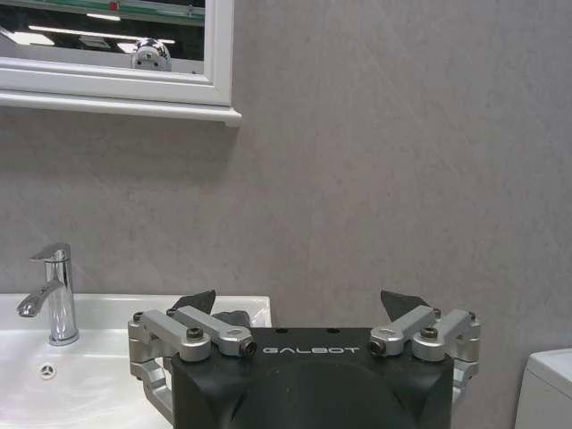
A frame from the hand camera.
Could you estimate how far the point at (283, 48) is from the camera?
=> Somewhere near 71.8 cm.
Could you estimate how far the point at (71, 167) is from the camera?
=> Somewhere near 69.4 cm.
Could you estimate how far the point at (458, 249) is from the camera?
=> Somewhere near 84.3 cm.
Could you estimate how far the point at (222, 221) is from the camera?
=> Somewhere near 75.3 cm.
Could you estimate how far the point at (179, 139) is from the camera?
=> Somewhere near 71.4 cm.
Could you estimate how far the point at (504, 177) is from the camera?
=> Somewhere near 83.2 cm.
